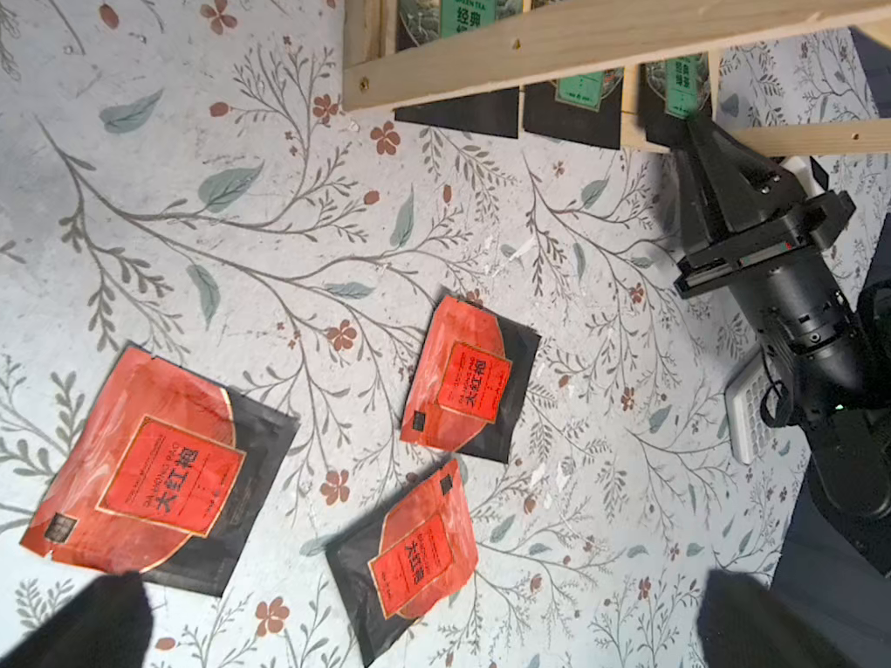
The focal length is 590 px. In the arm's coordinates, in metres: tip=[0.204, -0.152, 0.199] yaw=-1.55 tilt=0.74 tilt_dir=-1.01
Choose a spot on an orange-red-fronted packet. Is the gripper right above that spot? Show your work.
Orange-red-fronted packet: at (153, 501)
Spot straight below the gripper: (138, 360)
Gap right in the image: about 0.001 m
Gap up in the image: about -0.056 m
Image right, in the arm's axes = (cos(yaw), sin(yaw)) = (cos(-1.55), sin(-1.55)) = (0.021, -1.000)
Image up, in the arm's axes = (-sin(yaw), cos(yaw)) = (1.000, 0.021)
Move = gap right * image right + gap up * image up = 0.001 * (0.021, -1.000) + (-0.056) * (1.000, 0.021) = (-0.056, -0.002) m
New position = tip + move = (0.204, -0.152) + (-0.056, -0.002) = (0.148, -0.154) m
Distance to move = sqrt((-0.056)^2 + (-0.002)^2) = 0.056 m
Lined up (within 0.02 m)? 0.056 >= 0.02, so no
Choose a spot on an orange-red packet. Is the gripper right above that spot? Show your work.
Orange-red packet: at (479, 348)
Spot straight below the gripper: (138, 360)
Gap right in the image: about 0.182 m
Gap up in the image: about -0.022 m (as if seen from straight overhead; perspective puts the point's pixel above the landing spot)
Image right, in the arm's axes = (cos(yaw), sin(yaw)) = (cos(-1.55), sin(-1.55)) = (0.021, -1.000)
Image up, in the arm's axes = (-sin(yaw), cos(yaw)) = (1.000, 0.021)
Move = gap right * image right + gap up * image up = 0.182 * (0.021, -1.000) + (-0.022) * (1.000, 0.021) = (-0.018, -0.182) m
New position = tip + move = (0.204, -0.152) + (-0.018, -0.182) = (0.186, -0.334) m
Distance to move = sqrt((-0.018)^2 + (-0.182)^2) = 0.183 m
Lined up (within 0.02 m)? 0.183 >= 0.02, so no
